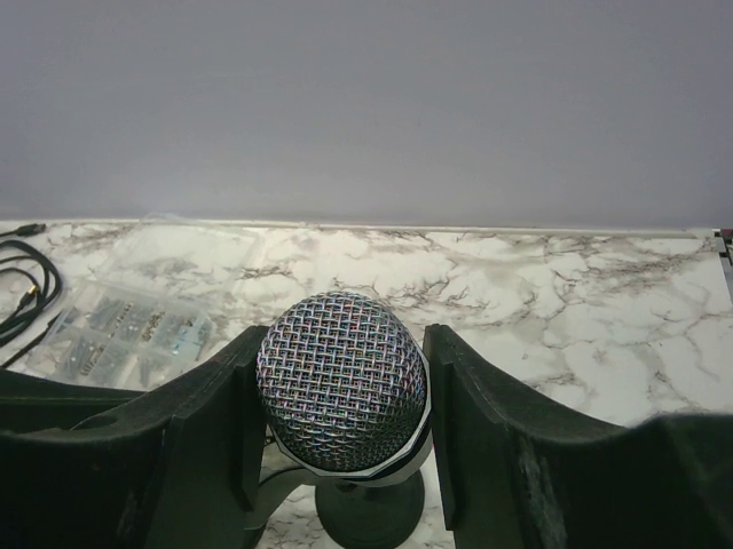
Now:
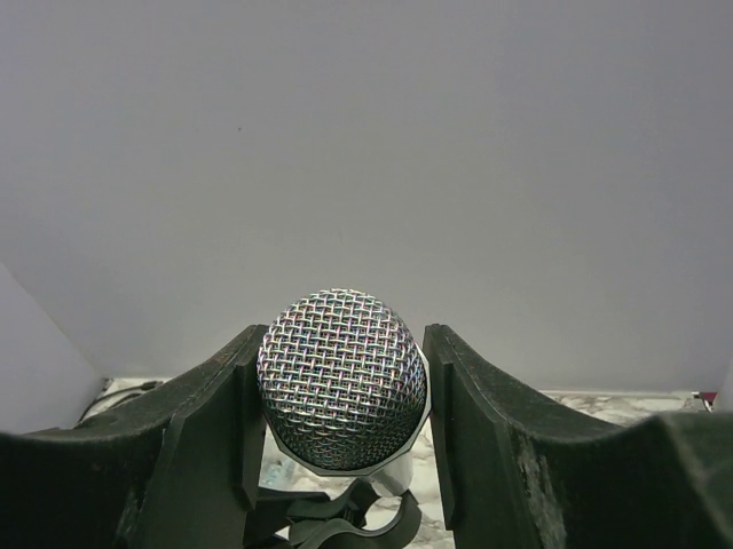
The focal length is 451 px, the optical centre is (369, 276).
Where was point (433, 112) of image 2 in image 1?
out of view
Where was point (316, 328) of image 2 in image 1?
moved
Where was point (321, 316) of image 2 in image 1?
moved
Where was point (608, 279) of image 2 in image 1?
[654, 63]
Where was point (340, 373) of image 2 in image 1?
moved
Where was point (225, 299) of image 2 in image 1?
[80, 106]
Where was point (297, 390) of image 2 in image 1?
moved
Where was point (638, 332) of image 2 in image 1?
[672, 149]
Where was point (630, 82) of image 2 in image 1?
out of view
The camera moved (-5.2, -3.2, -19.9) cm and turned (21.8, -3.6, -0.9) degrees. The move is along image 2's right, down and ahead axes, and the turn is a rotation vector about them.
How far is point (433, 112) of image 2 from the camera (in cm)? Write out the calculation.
Same point in image 1: out of view, so can't triangulate
Estimated depth ≈ 51.0 cm
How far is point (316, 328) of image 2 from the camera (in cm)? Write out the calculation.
Same point in image 1: it moved, so can't triangulate
Estimated depth ≈ 11.3 cm
